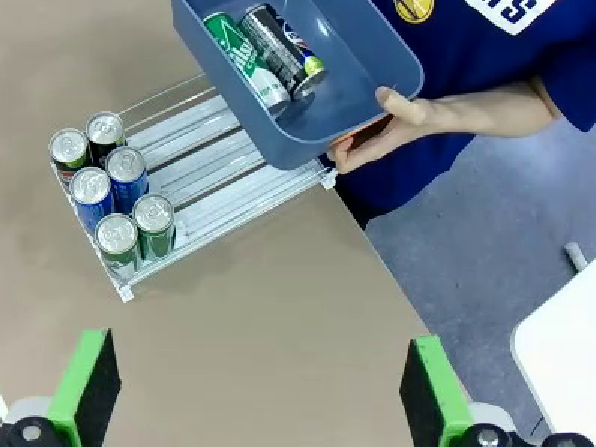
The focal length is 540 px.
Prompt: Considering only horizontal position, should the green can at column 153, row 213 be moved right or left to be centred in the frame?
(A) left (B) right
Response: B

Prompt: Is the green can at column 153, row 213 too wide to fit between gripper fingers opened all the way to 0.03 m?
(A) No (B) Yes
Response: B

Prompt: To drag the black can at column 290, row 59 across to the green can at column 153, row 213, does it go up or down in the image?
(A) down (B) up
Response: A

Prompt: The black can at column 290, row 59 stays where it is. Does the green can at column 153, row 213 need to be moved left or right to reach it?
(A) left (B) right
Response: B

